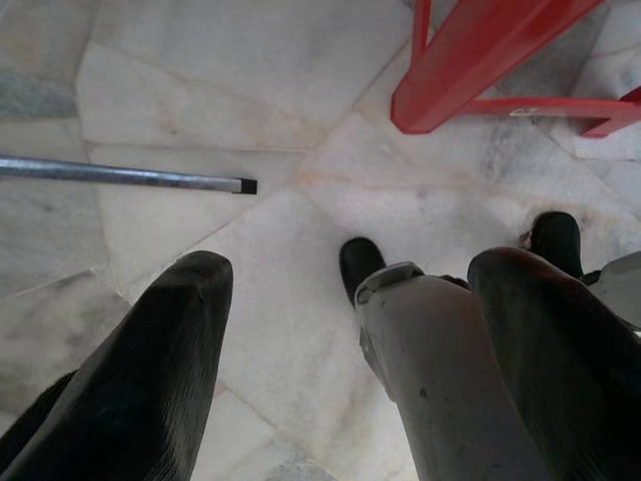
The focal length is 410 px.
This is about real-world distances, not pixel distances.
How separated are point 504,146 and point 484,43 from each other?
0.307 m

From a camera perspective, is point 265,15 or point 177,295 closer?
point 177,295

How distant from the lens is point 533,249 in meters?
0.627

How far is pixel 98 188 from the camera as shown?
61.0 centimetres

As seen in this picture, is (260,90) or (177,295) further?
(260,90)

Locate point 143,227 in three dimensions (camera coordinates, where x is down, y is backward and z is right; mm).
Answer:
(-19, -615, -280)

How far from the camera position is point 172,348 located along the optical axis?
0.062 metres

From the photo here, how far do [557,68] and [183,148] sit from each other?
1.888ft

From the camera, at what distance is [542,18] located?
10.93 inches

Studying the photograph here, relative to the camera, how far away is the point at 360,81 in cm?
60.7

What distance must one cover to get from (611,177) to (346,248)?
0.421 meters

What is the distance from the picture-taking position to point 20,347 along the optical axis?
63.2 cm

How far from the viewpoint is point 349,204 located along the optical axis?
2.034ft

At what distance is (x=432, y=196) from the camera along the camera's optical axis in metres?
0.621

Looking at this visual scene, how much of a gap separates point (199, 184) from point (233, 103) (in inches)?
5.58

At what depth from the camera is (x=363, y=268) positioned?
0.594 metres

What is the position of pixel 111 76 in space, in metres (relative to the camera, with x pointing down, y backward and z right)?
(-0.247, -0.603, -0.325)

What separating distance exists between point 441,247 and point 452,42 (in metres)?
0.316

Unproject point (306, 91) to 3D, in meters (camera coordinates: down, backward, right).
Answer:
(-0.224, -0.608, -0.030)

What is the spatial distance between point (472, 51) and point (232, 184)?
1.222 ft
